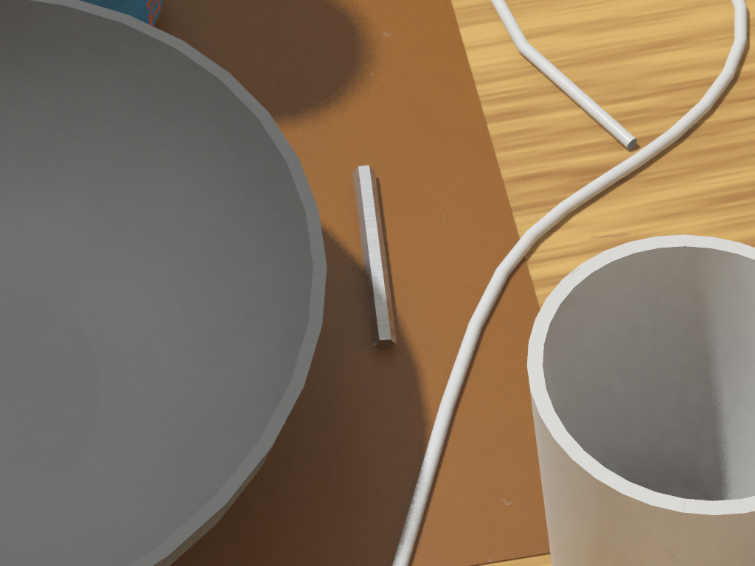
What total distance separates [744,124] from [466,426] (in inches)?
4.88

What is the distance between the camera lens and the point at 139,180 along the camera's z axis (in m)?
0.476

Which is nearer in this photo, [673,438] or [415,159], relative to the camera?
[673,438]

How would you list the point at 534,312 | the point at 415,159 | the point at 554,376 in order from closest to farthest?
1. the point at 554,376
2. the point at 534,312
3. the point at 415,159

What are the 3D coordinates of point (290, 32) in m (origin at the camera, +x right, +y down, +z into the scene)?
(-0.024, -0.070, 0.535)

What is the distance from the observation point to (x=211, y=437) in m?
0.432

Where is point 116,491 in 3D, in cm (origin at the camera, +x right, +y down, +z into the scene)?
(-6.0, 4.8, 43.7)

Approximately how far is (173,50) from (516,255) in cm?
10.0

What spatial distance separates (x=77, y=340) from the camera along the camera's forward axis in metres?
0.465

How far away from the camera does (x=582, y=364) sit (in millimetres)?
400

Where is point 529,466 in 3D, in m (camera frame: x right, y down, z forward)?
(0.036, 0.043, 0.447)

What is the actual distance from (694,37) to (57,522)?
0.226m

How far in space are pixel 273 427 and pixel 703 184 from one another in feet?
0.528

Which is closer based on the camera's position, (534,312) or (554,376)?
(554,376)

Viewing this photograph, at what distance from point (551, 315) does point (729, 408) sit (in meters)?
0.060

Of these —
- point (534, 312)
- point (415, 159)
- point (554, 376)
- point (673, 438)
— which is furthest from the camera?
point (415, 159)

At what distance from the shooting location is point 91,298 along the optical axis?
0.472 metres

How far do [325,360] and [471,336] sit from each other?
36 mm

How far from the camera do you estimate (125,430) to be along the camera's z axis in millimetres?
448

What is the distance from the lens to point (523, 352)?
467 mm

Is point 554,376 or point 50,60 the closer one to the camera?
point 554,376

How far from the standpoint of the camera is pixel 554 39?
533 millimetres

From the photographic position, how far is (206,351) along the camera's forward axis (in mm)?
452
